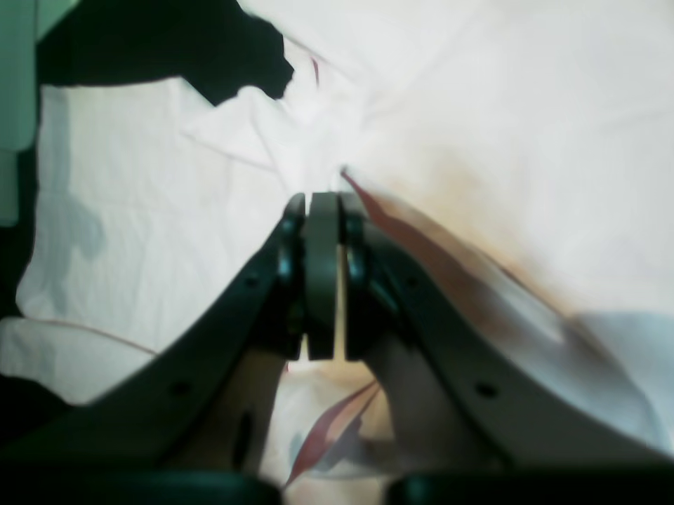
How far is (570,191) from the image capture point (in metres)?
0.17

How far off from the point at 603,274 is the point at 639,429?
64 mm

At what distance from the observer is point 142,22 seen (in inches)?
14.90

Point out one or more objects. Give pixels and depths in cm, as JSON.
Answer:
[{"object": "T-shirt", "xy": [514, 140], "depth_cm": 18.4}]

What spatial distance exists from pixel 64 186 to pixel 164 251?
226mm

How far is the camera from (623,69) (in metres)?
0.16

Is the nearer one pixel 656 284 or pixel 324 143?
pixel 656 284

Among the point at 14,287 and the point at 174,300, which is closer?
the point at 174,300

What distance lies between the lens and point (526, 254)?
0.18m

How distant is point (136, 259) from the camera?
0.37 m

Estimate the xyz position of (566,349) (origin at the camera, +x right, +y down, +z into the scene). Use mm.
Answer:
(97, 41, 163)

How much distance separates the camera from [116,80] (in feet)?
1.32

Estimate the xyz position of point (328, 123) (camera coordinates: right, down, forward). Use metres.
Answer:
(-0.006, -0.083, 0.246)

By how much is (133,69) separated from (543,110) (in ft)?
1.25

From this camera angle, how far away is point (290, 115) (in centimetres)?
26.2

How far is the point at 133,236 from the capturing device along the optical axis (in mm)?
372

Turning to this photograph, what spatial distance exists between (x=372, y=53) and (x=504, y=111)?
8.7cm

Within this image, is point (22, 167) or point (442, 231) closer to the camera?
point (442, 231)
